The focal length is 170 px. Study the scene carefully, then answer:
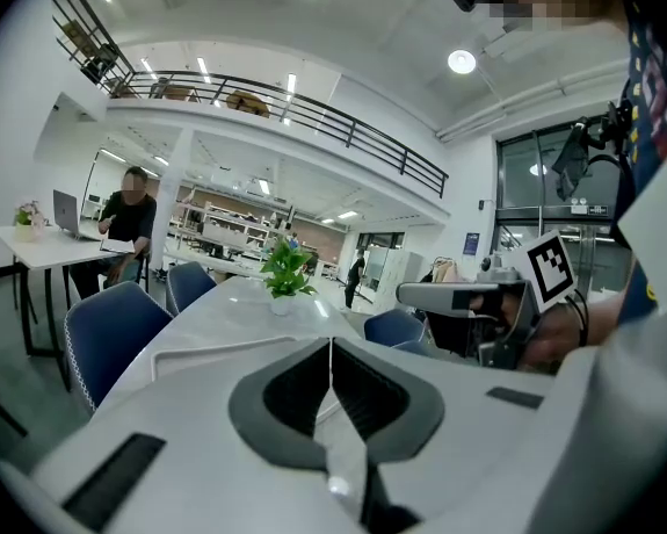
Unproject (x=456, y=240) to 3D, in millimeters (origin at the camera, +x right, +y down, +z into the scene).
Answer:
(2613, -521, 3260)

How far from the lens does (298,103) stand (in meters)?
2.425

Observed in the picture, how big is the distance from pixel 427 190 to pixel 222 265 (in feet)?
13.935

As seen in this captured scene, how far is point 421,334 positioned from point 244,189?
3087 millimetres

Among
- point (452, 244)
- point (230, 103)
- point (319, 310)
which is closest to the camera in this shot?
point (319, 310)

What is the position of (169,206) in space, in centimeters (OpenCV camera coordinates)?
(-252.2, -89.8, 199.7)

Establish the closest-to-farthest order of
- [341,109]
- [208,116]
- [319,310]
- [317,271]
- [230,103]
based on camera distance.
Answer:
[319,310], [208,116], [230,103], [341,109], [317,271]

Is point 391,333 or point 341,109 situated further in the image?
point 341,109

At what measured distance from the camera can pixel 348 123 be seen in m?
2.746

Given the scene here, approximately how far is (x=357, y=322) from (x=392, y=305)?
1.259 meters

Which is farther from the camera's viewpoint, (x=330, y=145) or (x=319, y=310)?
(x=330, y=145)

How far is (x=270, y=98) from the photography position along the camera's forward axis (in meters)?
2.279

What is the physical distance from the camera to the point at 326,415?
303 millimetres

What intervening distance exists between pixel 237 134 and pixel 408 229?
15.216 feet

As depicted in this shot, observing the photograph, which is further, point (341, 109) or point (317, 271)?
point (317, 271)

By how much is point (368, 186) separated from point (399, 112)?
2390 millimetres

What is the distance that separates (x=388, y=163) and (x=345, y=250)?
11.288ft

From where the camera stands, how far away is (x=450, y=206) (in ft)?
11.444

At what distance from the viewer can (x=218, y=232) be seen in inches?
92.96

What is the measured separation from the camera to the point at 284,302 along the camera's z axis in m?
0.706

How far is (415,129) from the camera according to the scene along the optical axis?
10.728 ft

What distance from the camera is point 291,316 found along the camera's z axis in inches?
29.63

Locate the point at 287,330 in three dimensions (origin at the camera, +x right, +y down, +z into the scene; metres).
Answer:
(-0.171, 0.237, 0.624)
